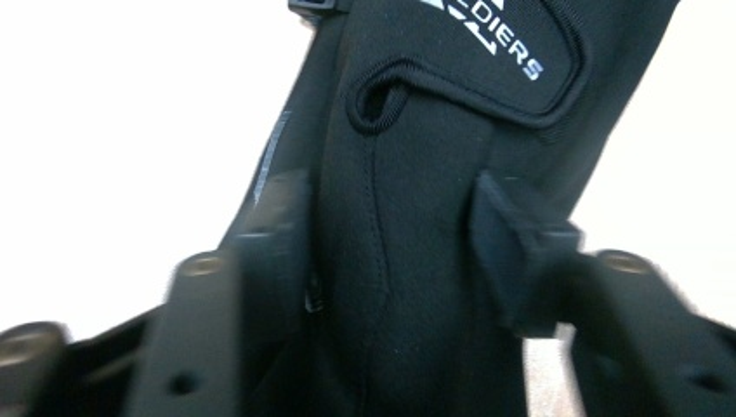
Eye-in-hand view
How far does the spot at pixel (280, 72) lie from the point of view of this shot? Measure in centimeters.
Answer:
approximately 12.0 cm
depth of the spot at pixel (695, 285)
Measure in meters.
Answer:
approximately 0.109 m
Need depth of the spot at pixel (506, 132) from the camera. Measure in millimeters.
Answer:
approximately 93 mm
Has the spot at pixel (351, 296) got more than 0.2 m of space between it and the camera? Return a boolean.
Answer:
false
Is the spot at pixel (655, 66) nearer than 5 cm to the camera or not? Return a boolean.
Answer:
false
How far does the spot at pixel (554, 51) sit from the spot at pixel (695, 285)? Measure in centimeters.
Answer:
approximately 8.1 cm
